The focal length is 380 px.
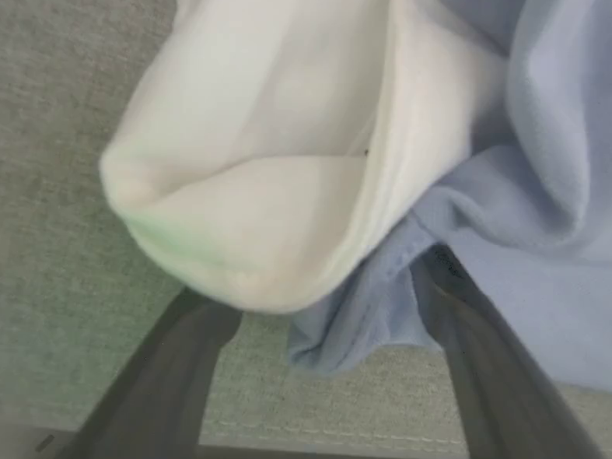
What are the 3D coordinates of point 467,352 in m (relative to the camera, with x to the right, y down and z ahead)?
(0.030, 0.023, 0.071)

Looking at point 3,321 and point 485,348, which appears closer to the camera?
point 485,348

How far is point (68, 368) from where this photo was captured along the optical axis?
10.0 cm

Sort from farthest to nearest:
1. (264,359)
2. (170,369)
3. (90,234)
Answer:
(264,359)
(90,234)
(170,369)

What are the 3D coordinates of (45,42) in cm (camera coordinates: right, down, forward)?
(-5.6, -4.0, 7.8)

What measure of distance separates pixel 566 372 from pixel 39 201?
0.176m

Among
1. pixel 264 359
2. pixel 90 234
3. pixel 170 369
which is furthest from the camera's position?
pixel 264 359

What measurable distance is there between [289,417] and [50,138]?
0.330ft

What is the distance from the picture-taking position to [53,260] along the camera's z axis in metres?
0.091

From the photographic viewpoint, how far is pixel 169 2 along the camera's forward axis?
0.082m

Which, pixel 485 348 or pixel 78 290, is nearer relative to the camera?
pixel 485 348

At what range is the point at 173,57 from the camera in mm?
79

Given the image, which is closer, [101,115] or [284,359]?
[101,115]

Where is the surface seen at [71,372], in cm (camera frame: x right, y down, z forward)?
(-6.0, 3.7, 10.0)

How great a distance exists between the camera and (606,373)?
0.144m

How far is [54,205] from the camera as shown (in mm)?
87

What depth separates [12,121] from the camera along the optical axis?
8.0 centimetres

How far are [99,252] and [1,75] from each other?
44mm

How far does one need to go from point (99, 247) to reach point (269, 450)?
81 millimetres

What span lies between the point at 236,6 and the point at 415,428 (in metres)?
0.139

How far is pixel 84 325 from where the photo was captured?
9.7cm

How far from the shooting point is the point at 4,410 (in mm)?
98
